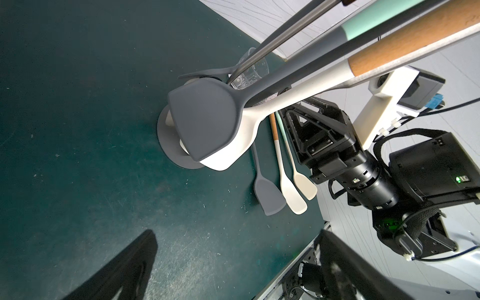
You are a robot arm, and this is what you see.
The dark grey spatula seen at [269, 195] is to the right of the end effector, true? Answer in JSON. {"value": true}
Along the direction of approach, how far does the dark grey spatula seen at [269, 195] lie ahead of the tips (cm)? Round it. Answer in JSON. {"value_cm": 27}
